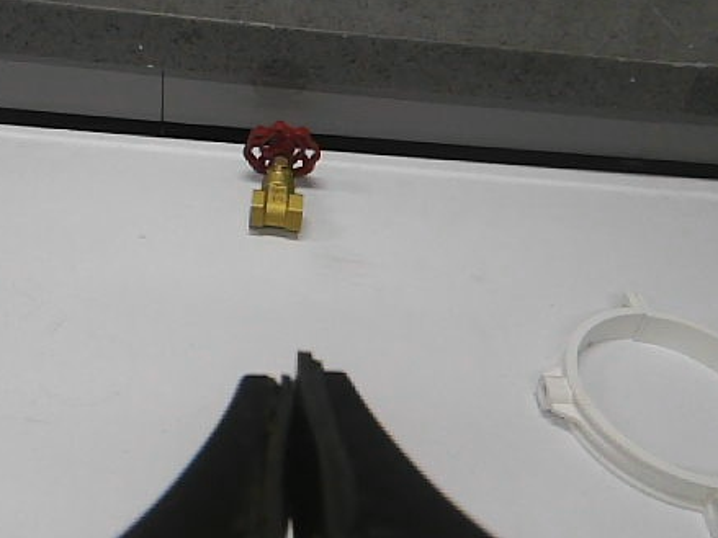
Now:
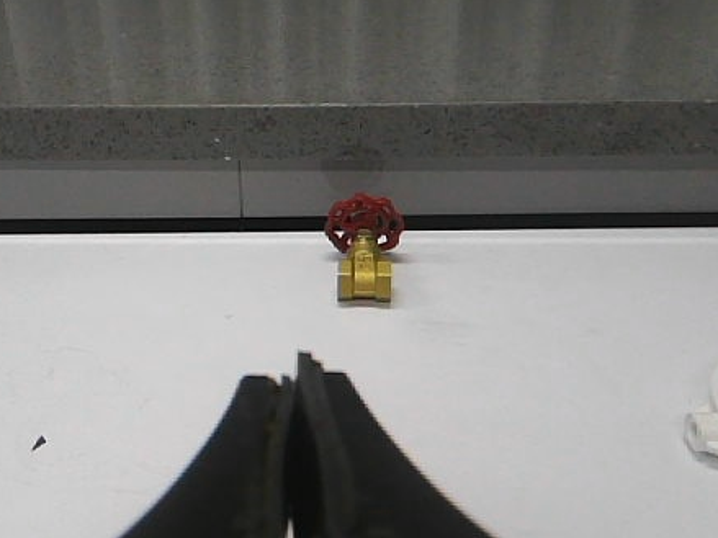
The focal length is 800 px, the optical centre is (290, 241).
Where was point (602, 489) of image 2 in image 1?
[458, 440]
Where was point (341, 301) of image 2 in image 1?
[251, 229]
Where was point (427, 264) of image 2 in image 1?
[337, 192]
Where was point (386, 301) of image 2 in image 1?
[295, 232]
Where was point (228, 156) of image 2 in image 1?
[151, 63]
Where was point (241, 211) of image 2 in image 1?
[161, 115]
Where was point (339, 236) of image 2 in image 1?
[256, 156]
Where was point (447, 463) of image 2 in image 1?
hidden
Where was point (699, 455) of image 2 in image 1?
[544, 412]
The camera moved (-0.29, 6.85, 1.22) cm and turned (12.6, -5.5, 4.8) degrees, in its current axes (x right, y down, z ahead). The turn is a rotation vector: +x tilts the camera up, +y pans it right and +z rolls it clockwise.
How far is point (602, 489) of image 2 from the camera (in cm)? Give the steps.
Same point in image 1: (458, 440)
Lens distortion: small
Corrected for the turn = (458, 440) rotated by (-12.6, 5.5, -4.8) degrees = (584, 629)
Shift in y = 629 − 489 = 140 px
Pixels from centre = 629 − 241 = 388 px
Depth = (focal length × move down − pixels from centre × move ahead) / shift = (800 × 6.85 − 388 × 1.22) / 140 = (5480 − 473.36) / 140 = 5006.64 / 140 = 35.8 cm
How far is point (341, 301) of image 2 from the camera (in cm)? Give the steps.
Same point in image 1: (251, 229)
Lens distortion: small
Corrected for the turn = (251, 229) rotated by (-12.6, 5.5, -4.8) degrees = (335, 407)
Shift in y = 407 − 301 = 106 px
Pixels from centre = 407 − 241 = 166 px
Depth = (focal length × move down − pixels from centre × move ahead) / shift = (800 × 6.85 − 166 × 1.22) / 106 = (5480 − 202.52) / 106 = 5277.48 / 106 = 49.8 cm
